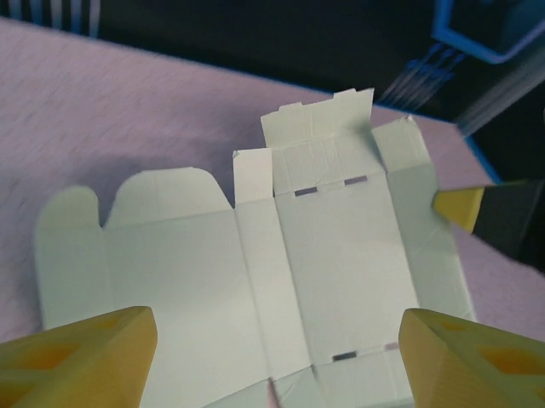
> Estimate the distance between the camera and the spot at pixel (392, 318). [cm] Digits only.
27.8
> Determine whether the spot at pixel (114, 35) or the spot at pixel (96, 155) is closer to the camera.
spot at pixel (96, 155)
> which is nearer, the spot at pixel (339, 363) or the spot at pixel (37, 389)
spot at pixel (37, 389)
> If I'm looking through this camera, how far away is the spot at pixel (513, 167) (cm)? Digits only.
71.8
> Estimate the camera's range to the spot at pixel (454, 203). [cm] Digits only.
25.5
